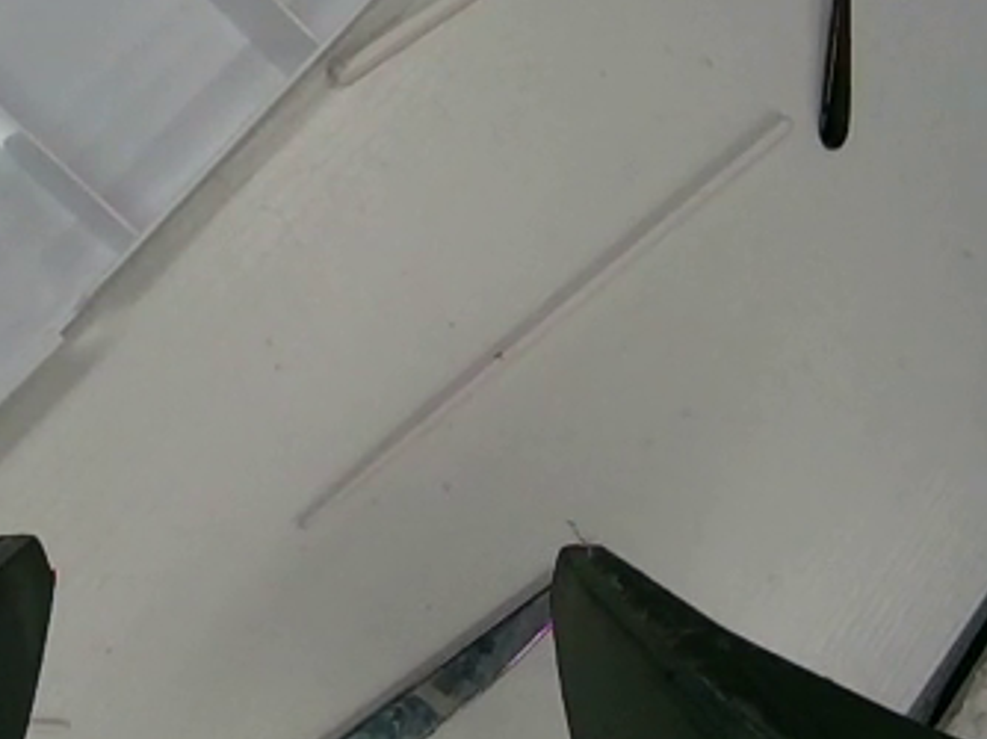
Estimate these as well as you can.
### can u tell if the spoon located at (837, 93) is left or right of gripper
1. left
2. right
2

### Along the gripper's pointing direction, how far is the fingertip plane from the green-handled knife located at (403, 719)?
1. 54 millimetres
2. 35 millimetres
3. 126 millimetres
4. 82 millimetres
4

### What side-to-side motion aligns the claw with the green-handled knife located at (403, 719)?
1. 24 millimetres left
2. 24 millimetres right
2

